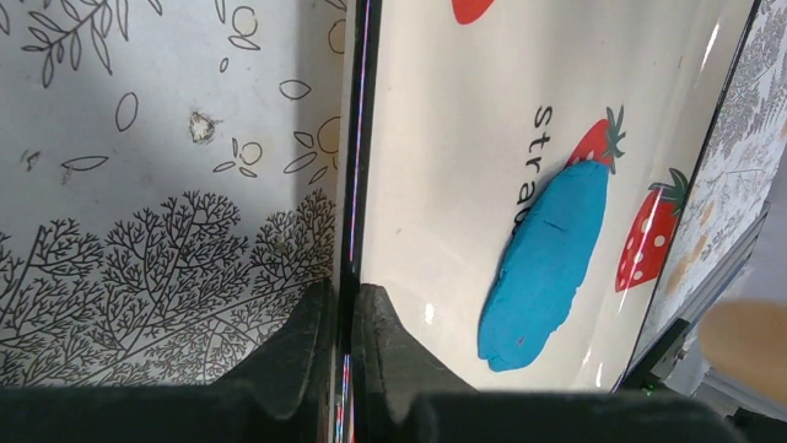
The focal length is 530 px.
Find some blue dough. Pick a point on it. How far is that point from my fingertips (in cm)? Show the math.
Where the fingertips would meet: pixel (348, 295), depth ~ 14.9 cm
Blue dough: pixel (546, 257), depth ~ 23.2 cm
Ahead = object depth - fingertip depth = 23.2 - 14.9 = 8.3 cm
Right of the fingertips ~ 8.6 cm
Down from the fingertips ~ -0.6 cm
Straight-line distance = sqrt(ahead**2 + right**2 + down**2) = sqrt(8.3**2 + 8.6**2 + (-0.6)**2) = 12.0 cm
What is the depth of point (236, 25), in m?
0.108
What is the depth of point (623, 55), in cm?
21.9
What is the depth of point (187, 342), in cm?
13.0
